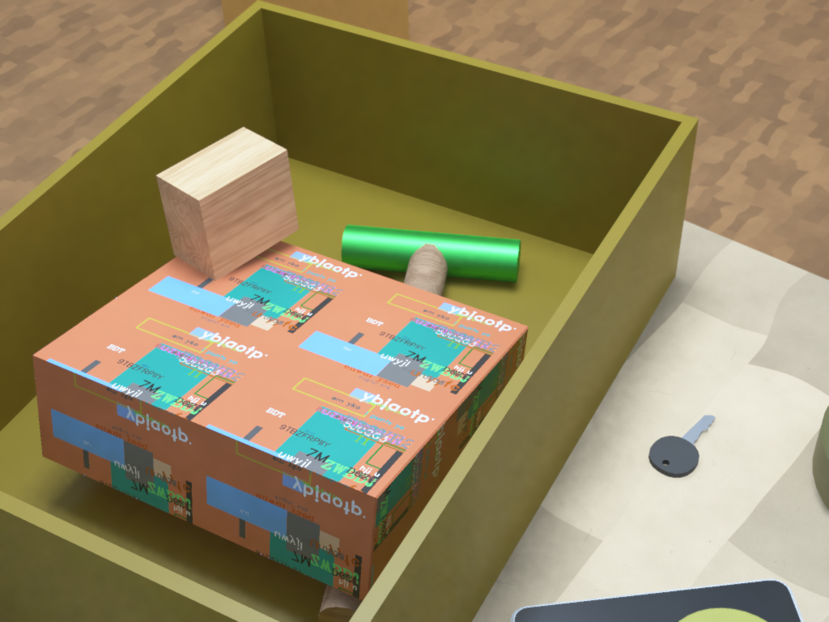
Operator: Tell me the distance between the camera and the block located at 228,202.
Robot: ~70.9cm.
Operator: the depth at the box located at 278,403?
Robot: ~63.8cm.
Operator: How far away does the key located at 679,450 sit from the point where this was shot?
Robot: ~72.7cm.
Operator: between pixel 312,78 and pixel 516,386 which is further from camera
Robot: Pixel 312,78.
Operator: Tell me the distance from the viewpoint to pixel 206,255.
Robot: ~71.8cm.
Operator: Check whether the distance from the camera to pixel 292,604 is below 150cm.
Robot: Yes.
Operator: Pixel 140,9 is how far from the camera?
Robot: ~262.4cm.
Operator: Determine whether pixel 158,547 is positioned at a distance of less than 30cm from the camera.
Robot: No.
